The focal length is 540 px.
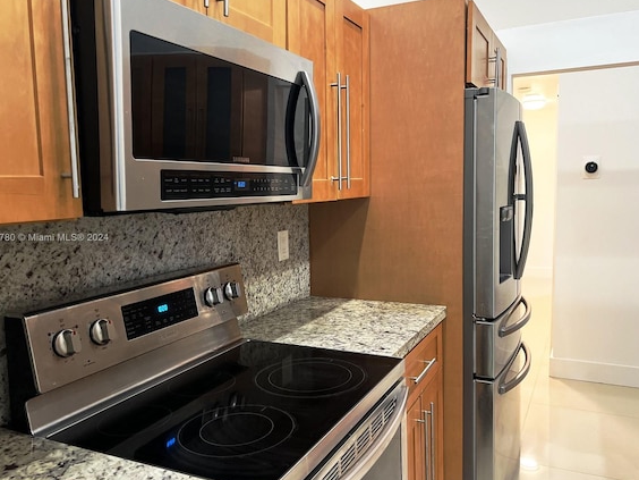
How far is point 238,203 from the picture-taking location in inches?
51.0

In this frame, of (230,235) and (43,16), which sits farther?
(230,235)

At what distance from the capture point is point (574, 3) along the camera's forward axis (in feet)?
9.59

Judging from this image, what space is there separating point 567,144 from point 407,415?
2.70 meters

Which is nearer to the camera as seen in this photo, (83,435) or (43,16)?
(43,16)

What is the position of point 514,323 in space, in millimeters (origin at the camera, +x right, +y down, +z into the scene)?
(841, 361, 2332)

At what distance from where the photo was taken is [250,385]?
4.71 ft

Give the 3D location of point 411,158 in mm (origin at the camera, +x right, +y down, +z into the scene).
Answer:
(368, -325, 2164)

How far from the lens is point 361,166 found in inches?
85.8

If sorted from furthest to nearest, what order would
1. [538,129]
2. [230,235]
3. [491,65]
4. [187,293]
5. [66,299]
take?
[538,129] > [491,65] > [230,235] > [187,293] > [66,299]

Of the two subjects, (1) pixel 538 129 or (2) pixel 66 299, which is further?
(1) pixel 538 129

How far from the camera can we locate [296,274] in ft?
7.70

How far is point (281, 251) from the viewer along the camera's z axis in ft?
7.24

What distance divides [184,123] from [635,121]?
3.39 metres

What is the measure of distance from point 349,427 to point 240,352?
0.55m

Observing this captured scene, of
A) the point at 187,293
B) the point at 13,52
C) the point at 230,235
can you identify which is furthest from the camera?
the point at 230,235

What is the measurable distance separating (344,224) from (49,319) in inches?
54.4

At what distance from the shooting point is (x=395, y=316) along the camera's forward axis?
6.78 ft

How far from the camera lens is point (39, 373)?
1.13 m

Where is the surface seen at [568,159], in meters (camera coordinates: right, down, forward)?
(1.72, -0.56, 3.74)

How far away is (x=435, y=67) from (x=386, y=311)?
0.96 m

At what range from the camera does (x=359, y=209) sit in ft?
7.55

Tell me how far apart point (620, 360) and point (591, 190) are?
1.19 m
